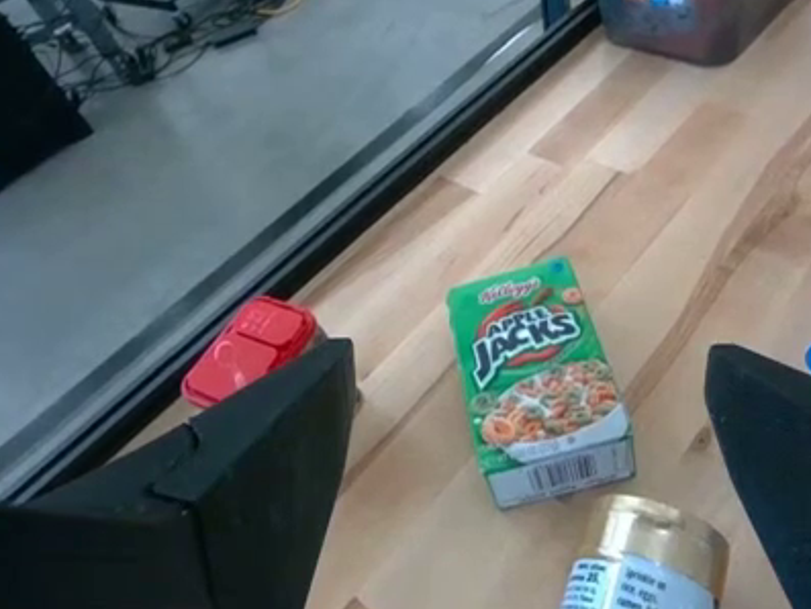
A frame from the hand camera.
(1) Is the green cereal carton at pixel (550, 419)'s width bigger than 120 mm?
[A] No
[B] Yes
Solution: [A]
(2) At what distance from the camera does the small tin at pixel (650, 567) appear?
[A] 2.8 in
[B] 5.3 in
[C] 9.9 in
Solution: [C]
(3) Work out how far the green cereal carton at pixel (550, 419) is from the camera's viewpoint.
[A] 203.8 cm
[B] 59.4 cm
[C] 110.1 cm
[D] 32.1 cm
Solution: [D]
